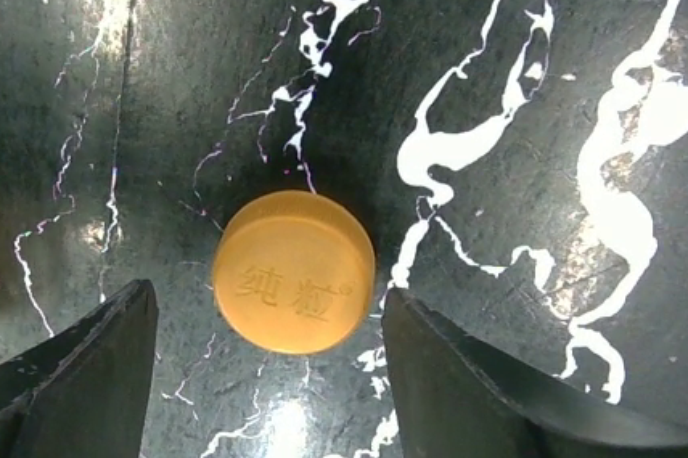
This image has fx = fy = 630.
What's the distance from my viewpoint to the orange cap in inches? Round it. 6 inches.
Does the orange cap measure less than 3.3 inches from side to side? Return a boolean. True
